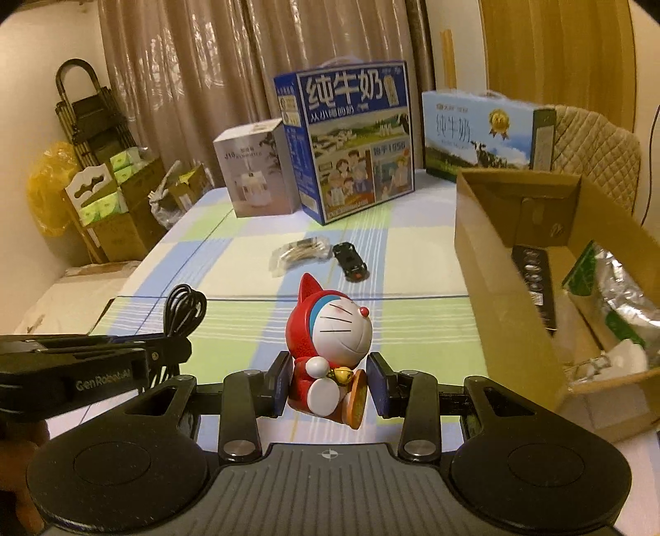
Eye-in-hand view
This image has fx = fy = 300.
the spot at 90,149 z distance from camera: 129.4cm
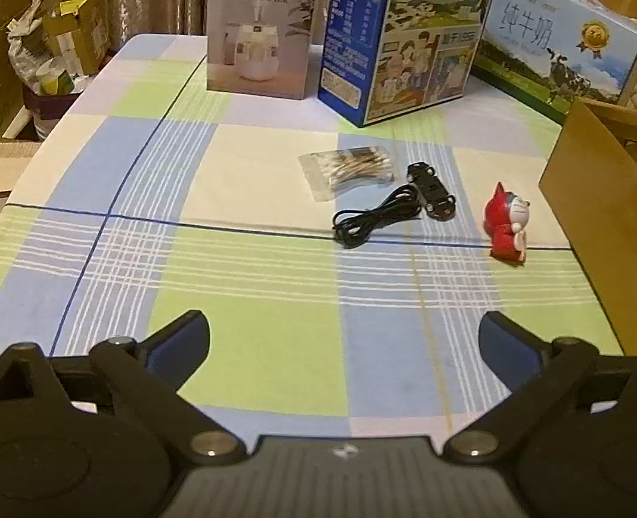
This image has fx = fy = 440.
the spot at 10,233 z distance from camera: 35.5cm
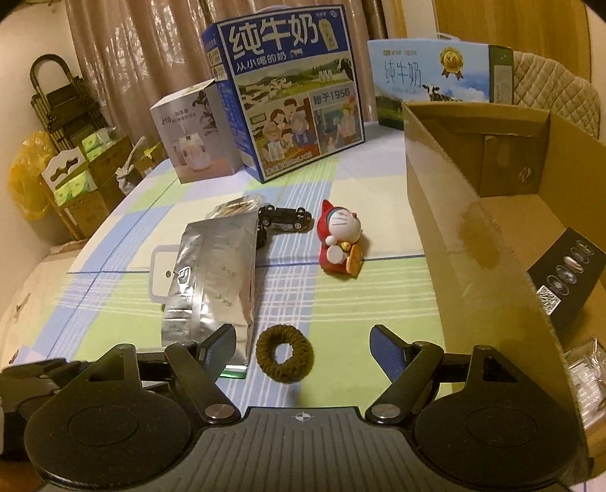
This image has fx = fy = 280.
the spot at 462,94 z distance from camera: 35.4cm
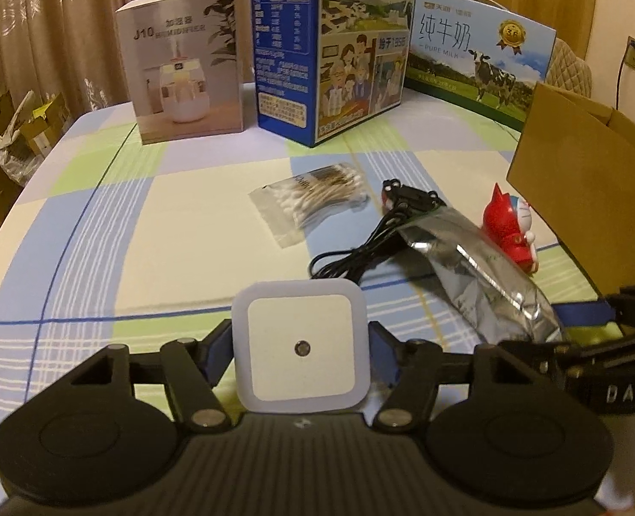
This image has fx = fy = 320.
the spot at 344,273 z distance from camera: 21.7cm
